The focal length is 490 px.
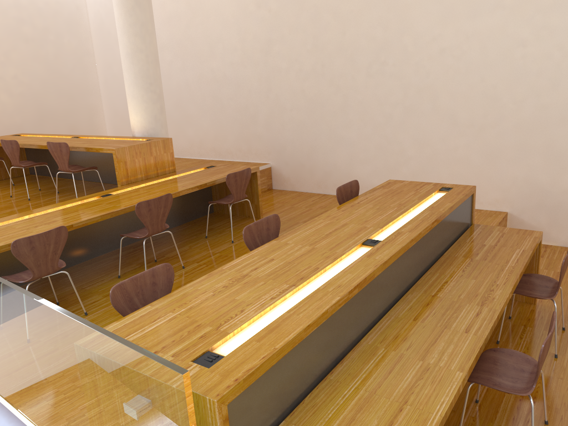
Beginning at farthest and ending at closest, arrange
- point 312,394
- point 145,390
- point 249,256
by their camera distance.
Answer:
1. point 249,256
2. point 312,394
3. point 145,390

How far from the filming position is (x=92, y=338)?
1.77 metres

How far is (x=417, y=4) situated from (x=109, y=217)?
12.7 feet

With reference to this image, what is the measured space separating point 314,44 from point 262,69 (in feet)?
2.87

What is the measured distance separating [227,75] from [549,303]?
5045 millimetres

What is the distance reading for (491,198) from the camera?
17.7 feet

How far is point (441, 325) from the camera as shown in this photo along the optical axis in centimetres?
254

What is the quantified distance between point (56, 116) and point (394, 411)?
7.85m

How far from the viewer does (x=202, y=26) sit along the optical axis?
706 centimetres

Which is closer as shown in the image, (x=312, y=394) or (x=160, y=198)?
(x=312, y=394)

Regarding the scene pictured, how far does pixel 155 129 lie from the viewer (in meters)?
5.80

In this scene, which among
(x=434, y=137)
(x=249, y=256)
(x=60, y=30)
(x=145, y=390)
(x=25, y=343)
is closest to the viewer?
(x=145, y=390)

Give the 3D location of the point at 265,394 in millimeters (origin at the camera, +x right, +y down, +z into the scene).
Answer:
(-69, 675, 1829)

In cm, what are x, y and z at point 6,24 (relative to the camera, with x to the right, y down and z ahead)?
(-414, -281, 734)

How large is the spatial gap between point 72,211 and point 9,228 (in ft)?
1.65

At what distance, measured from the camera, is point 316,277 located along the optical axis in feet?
8.23

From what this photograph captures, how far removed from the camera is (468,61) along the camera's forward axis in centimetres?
516

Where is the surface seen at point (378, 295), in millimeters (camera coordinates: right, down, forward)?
(500, 438, 2618)

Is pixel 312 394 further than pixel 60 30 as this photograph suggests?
No

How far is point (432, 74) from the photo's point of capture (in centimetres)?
540

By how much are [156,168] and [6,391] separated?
3074 mm

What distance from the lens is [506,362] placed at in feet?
8.51

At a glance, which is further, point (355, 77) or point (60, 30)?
point (60, 30)
